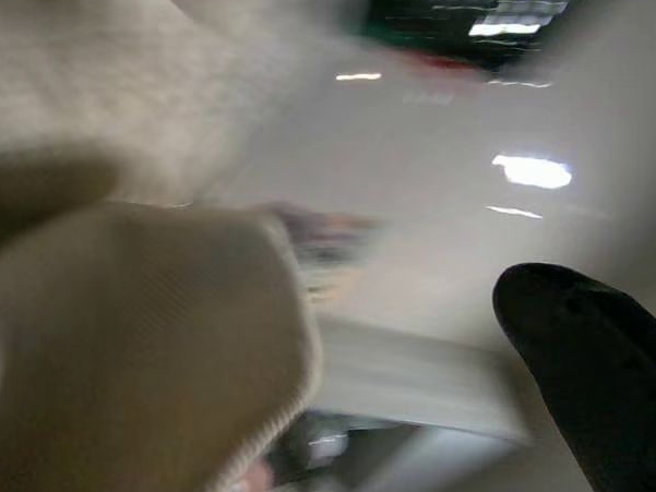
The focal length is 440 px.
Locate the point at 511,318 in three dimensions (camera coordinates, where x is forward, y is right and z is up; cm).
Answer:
(9.2, 3.8, -1.5)

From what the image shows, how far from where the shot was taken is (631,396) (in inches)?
2.52

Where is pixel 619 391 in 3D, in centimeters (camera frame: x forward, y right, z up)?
(6.6, 4.4, -2.2)

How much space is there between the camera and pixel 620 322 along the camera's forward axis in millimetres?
67

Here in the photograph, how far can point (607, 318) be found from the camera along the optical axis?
0.069 metres

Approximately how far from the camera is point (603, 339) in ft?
0.226

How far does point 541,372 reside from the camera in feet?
0.274

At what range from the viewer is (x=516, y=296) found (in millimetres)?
90

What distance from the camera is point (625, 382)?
0.065 metres

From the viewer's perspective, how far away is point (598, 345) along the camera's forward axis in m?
0.070

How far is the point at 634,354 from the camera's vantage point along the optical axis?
0.208 feet

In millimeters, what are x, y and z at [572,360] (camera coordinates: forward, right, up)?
(75, 42, -20)
